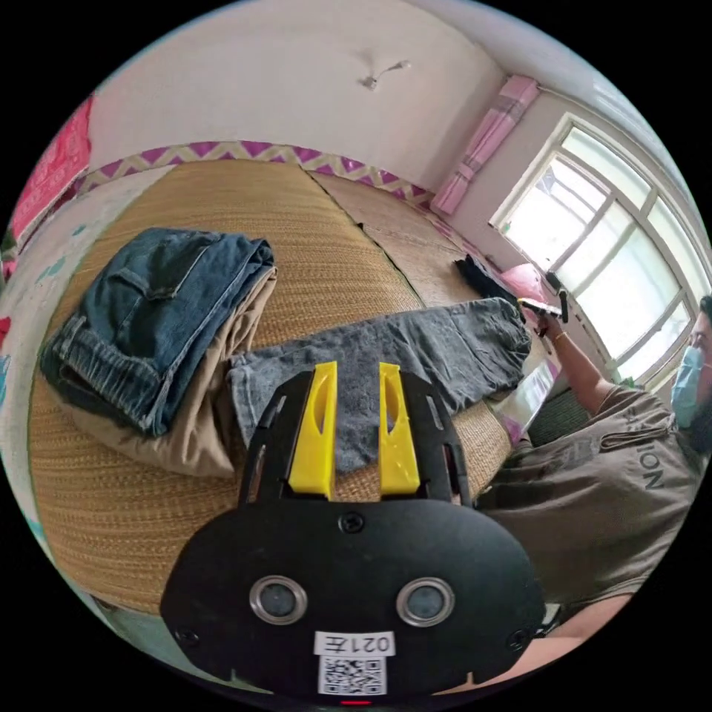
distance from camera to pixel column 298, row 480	62 mm
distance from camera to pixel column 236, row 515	45 mm
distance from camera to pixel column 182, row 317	207 mm
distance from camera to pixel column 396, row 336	461 mm
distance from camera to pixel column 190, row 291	224 mm
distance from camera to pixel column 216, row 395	254 mm
